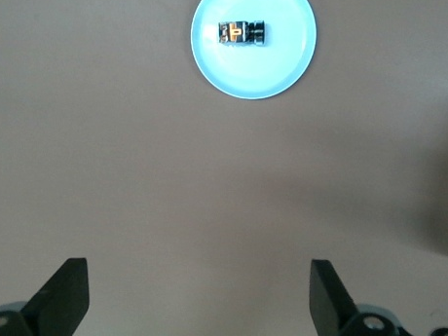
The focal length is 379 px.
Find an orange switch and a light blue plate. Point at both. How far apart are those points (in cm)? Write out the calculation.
Orange switch: at (238, 32), depth ~ 54.4 cm
Light blue plate: at (284, 65), depth ~ 57.6 cm
Offset across the image ~ 8.2 cm
Depth offset = 57.6 - 54.4 = 3.2 cm
Distance = sqrt(offset across the image**2 + depth offset**2) = sqrt(8.2**2 + 3.2**2) = 8.8 cm
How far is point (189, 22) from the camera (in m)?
0.584
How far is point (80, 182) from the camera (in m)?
0.645
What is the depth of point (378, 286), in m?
0.631
